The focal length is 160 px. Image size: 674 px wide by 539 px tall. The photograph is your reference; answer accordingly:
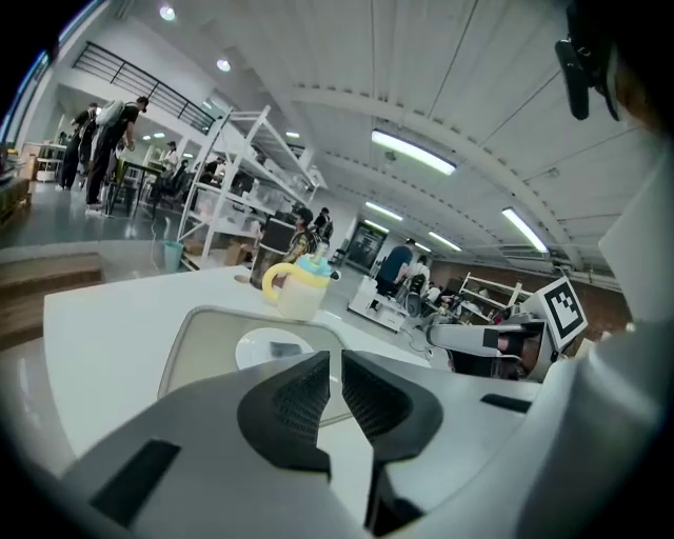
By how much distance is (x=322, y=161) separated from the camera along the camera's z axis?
367.8cm

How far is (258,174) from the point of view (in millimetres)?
1794

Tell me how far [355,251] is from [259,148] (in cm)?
348.5

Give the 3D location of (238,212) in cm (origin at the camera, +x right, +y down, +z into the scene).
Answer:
(-112.5, -69.0, 162.5)

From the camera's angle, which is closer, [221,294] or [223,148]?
[221,294]

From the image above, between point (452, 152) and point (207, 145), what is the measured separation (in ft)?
10.242

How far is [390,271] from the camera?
2913 millimetres

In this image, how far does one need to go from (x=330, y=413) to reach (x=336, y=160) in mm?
4353

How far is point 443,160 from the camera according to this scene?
62.06 inches

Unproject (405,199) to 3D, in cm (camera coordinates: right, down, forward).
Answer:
(186.8, -190.9, 381.4)

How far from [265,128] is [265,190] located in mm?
954

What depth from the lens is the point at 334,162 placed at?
345.1cm

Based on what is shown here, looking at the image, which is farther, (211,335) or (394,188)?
(394,188)

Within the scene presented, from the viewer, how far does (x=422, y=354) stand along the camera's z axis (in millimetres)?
2243

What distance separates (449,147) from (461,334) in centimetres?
268.3

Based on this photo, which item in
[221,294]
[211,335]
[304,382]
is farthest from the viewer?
[221,294]

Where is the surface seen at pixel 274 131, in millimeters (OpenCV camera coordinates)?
(-690, -1592, 1391)

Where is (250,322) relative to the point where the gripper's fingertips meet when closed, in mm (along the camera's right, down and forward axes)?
(-199, 62, 213)

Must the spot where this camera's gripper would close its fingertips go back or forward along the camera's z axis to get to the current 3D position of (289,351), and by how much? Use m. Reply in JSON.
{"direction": "forward", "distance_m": 0.182}

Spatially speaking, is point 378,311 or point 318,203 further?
point 318,203

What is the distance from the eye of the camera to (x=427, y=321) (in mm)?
3339

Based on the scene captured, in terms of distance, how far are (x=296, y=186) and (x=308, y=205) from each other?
2.067 feet

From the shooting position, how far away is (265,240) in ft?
1.475

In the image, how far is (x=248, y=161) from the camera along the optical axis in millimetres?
1378

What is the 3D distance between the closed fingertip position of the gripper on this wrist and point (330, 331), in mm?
353

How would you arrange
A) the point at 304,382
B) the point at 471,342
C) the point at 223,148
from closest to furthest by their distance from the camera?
the point at 304,382
the point at 471,342
the point at 223,148

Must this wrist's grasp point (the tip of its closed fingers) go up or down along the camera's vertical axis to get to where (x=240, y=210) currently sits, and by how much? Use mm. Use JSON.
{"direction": "up", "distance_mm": 772}
